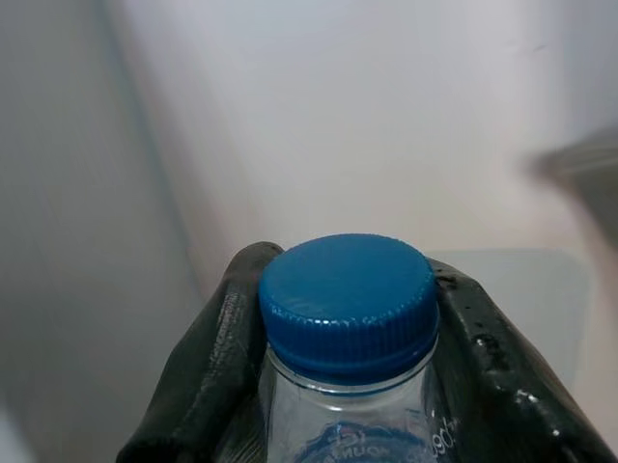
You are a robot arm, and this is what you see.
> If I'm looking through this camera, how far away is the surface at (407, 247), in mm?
approximately 78 millimetres
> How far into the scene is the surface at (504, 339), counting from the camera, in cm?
approximately 6.3 centimetres
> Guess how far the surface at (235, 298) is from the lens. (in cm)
approximately 7.0 centimetres
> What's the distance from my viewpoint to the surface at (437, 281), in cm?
approximately 7.4 centimetres
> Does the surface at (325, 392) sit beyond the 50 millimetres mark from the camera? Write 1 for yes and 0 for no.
1
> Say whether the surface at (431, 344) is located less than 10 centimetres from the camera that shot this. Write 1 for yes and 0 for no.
1
